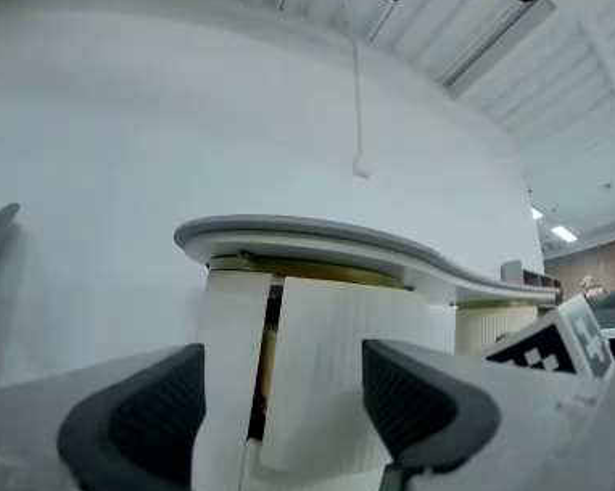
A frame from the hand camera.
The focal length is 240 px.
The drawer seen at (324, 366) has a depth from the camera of 172 millimetres.
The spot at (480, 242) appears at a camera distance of 1312 millimetres.
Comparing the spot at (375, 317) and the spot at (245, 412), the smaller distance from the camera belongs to the spot at (375, 317).
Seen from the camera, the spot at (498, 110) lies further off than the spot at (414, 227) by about 706 millimetres.
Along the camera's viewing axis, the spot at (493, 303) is 611 millimetres out.
